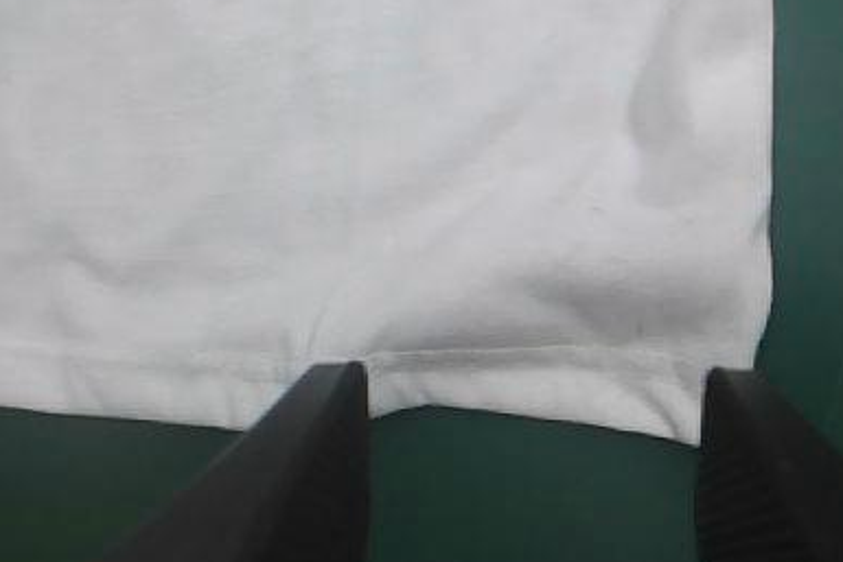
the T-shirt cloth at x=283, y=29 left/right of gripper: left
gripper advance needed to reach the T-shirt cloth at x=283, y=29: 20.6cm
